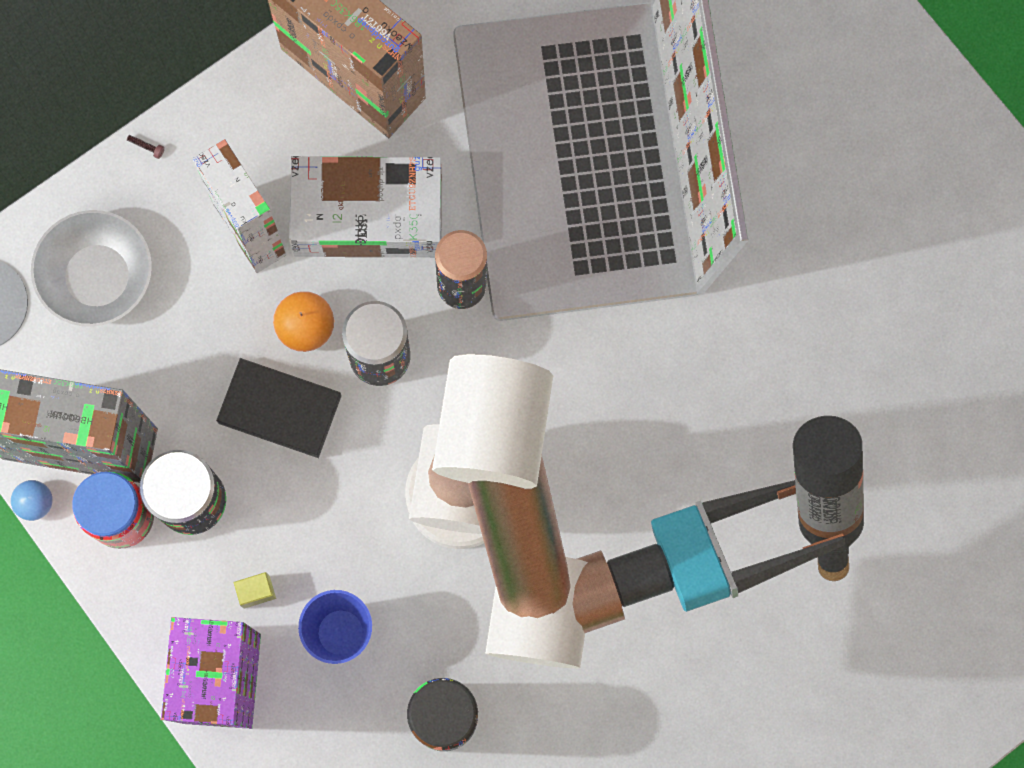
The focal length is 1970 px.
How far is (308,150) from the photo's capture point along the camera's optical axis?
7.094 ft

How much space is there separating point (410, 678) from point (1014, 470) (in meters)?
0.679

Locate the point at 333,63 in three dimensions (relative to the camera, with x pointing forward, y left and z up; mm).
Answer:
(2066, 187, 335)

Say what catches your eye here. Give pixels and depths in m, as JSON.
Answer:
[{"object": "block", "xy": [254, 590], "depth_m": 2.027}, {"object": "ball", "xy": [31, 500], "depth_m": 2.039}]

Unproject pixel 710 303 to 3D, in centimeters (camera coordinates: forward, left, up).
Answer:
(213.8, -21.5, 8.7)

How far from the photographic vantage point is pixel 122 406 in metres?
1.897

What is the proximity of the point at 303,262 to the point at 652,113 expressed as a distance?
16.35 inches

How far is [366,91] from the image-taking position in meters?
2.064

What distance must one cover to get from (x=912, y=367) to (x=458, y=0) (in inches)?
25.34

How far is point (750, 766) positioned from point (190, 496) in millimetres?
639

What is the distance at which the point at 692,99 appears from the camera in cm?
205.2

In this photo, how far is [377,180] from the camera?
2.089 m

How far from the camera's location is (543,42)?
7.151 ft

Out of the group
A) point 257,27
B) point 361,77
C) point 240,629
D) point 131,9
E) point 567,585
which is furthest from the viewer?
point 257,27

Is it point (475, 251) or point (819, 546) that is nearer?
point (819, 546)

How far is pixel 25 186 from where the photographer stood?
2821 mm

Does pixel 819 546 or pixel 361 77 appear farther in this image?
pixel 361 77

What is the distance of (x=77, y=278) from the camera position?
2.125 m
